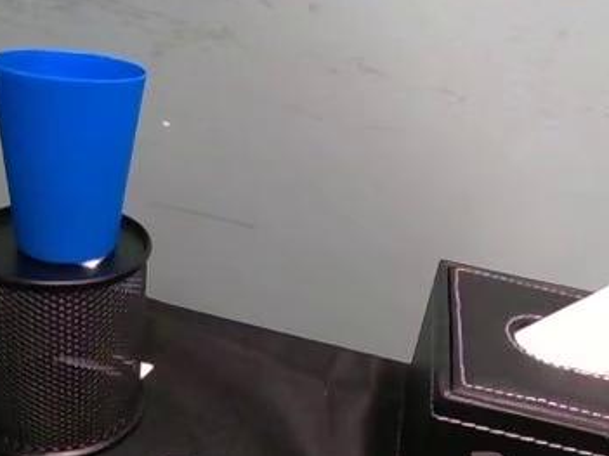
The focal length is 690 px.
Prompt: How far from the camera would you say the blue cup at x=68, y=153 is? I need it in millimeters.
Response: I'd say 267 millimeters.

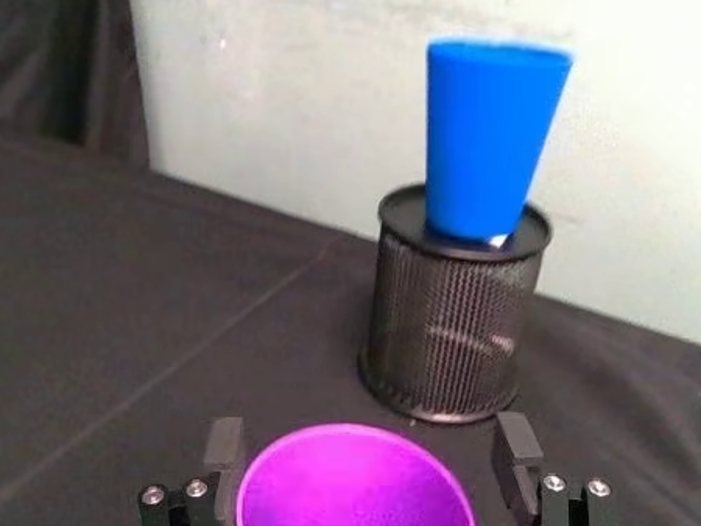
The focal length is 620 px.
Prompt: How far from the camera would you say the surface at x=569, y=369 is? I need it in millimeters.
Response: I'd say 363 millimeters.

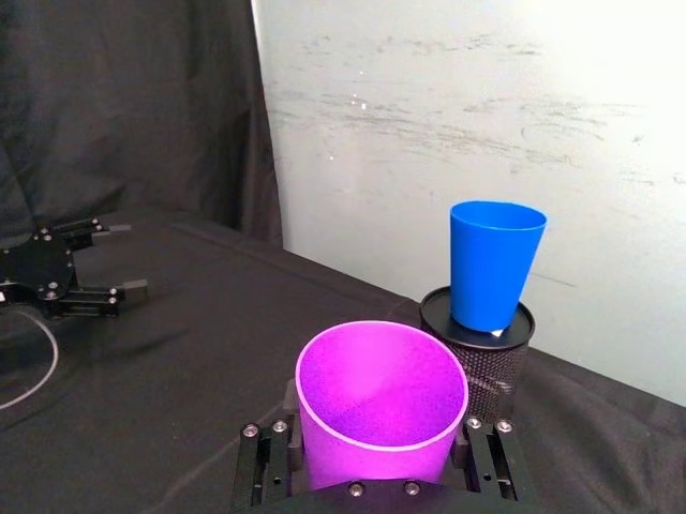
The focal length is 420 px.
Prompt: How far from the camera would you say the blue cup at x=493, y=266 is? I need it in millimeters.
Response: I'd say 274 millimeters.

